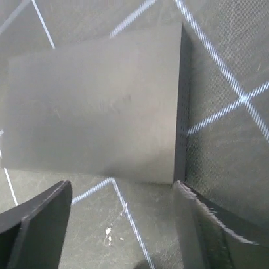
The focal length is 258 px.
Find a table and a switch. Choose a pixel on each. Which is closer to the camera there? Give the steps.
Table: at (243, 164), depth ≈ 15.9 cm
Switch: at (95, 124), depth ≈ 18.2 cm
Compare the depths: 15.9 < 18.2
Answer: table
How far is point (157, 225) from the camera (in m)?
0.18
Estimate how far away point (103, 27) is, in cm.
21.4
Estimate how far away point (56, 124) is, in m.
0.20
